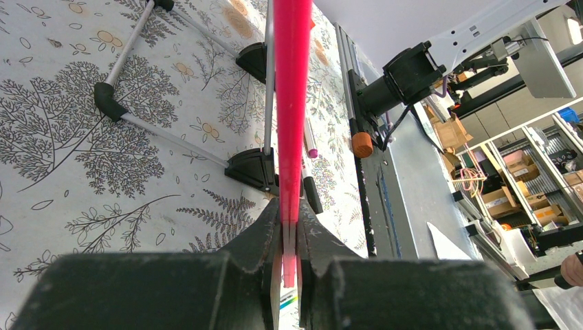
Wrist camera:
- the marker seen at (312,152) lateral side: right
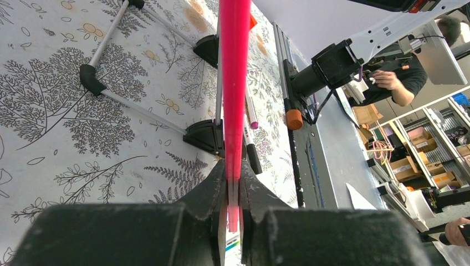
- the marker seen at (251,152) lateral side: right
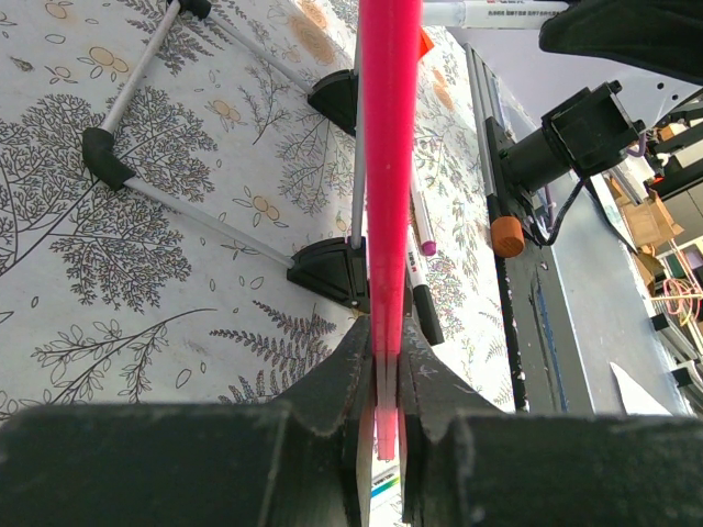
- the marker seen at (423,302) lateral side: right
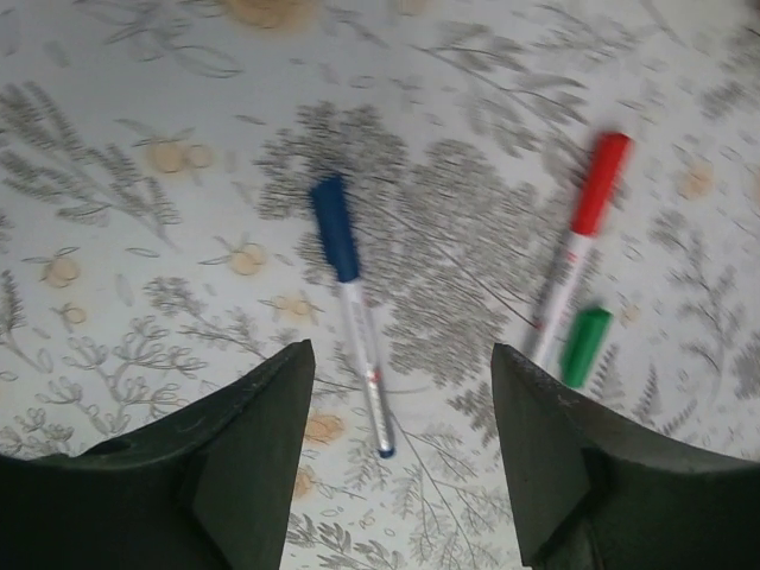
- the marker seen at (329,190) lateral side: left
